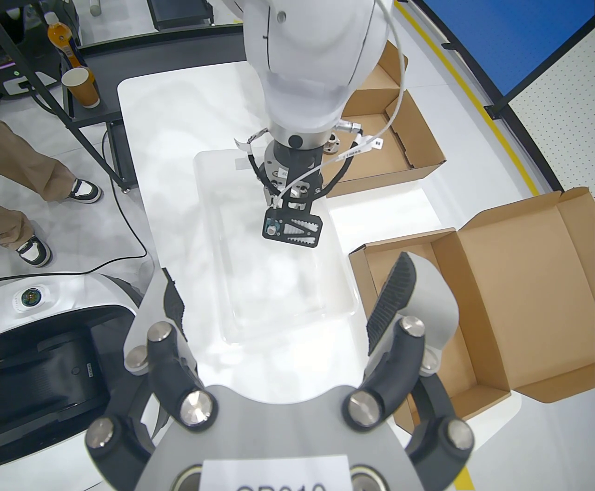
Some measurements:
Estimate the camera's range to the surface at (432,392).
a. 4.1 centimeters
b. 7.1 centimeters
b
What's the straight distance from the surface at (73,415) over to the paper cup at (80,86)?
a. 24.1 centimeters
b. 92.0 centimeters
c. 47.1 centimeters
b
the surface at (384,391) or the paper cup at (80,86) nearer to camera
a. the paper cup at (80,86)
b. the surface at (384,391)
b
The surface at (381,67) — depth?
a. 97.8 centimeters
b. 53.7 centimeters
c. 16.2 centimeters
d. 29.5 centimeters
b
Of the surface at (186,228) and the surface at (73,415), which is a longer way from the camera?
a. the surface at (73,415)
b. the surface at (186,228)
a
